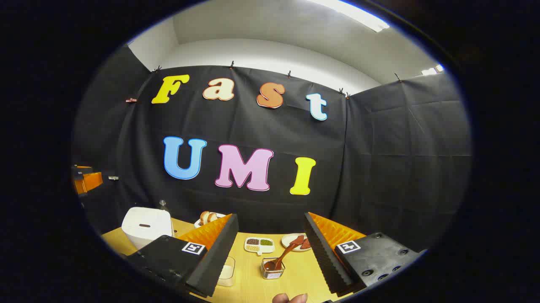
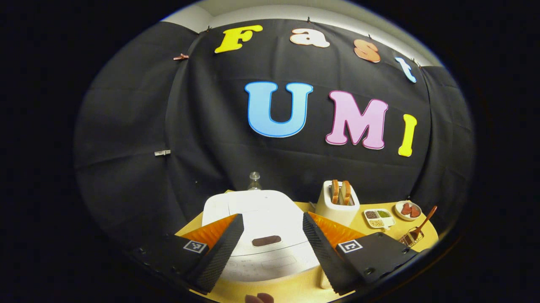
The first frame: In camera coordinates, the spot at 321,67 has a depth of 1361 millimetres.
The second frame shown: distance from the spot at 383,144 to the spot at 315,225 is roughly 747 millimetres
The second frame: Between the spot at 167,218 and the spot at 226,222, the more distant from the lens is the spot at 167,218.
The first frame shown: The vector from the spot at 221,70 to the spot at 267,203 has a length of 1298 millimetres.
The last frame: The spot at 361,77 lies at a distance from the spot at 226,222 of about 843 millimetres.
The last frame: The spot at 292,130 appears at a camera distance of 622 millimetres.
